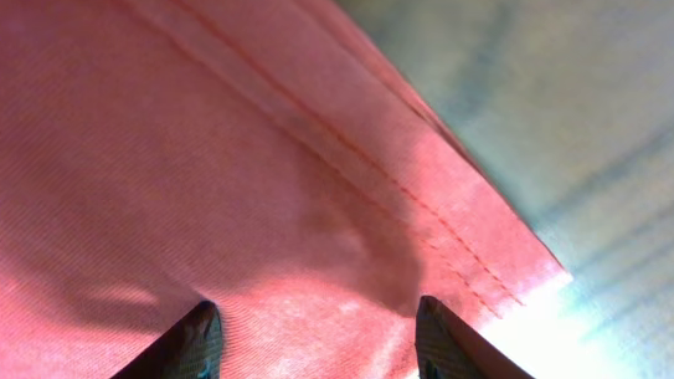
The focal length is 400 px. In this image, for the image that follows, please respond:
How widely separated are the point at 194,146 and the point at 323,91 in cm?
2.8

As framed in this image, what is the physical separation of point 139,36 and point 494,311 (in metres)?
0.108

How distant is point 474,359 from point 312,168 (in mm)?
46

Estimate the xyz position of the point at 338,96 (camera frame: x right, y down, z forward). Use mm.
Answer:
(0, -18, 79)

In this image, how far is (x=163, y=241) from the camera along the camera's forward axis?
0.280ft

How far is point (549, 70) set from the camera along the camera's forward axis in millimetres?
86

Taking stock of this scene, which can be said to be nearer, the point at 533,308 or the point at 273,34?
the point at 273,34

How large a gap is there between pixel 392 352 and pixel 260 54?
0.082 metres

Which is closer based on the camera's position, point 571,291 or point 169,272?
point 169,272

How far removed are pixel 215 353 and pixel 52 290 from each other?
38 mm

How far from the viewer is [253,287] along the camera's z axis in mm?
94

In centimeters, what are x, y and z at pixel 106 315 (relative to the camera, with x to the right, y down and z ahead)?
(-5.3, 2.9, 9.0)

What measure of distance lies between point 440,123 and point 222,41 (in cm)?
4.7

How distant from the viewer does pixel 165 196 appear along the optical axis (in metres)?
0.081

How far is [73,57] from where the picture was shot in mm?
67

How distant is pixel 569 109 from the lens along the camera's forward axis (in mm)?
91

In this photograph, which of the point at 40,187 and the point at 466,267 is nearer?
the point at 40,187

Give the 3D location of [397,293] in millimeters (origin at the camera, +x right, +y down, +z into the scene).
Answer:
(15, 26, 102)

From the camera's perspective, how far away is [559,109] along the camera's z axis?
3.57 inches

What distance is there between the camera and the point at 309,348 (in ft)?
0.339

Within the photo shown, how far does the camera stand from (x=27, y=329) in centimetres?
8.8
